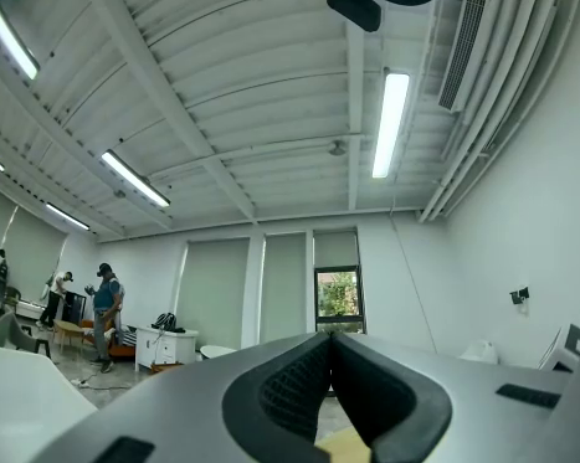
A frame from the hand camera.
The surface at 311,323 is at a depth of 114.4 inches.
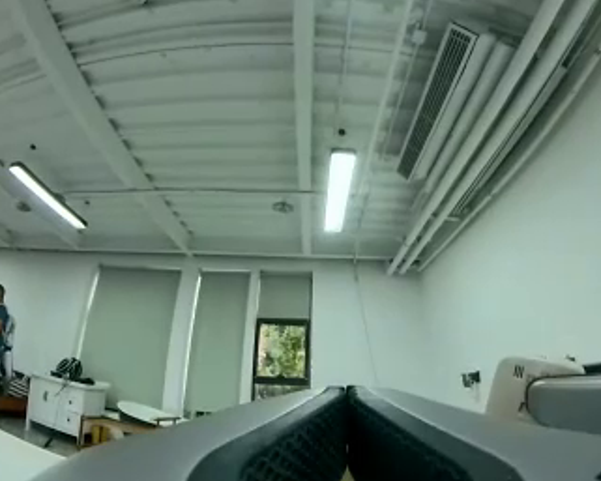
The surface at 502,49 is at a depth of 53.3 inches.
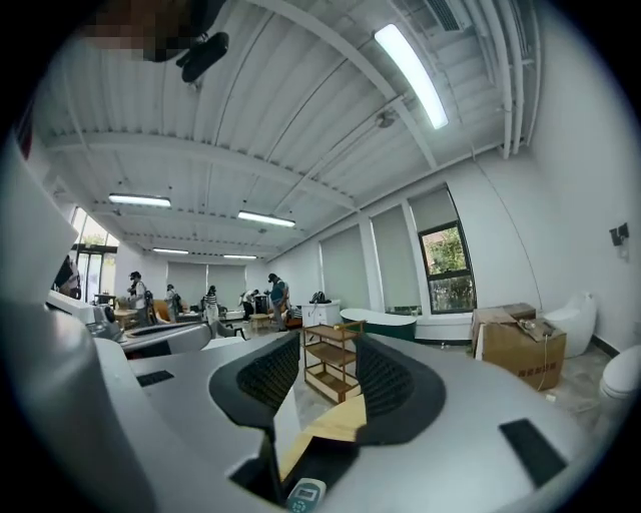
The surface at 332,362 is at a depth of 50.2 inches.
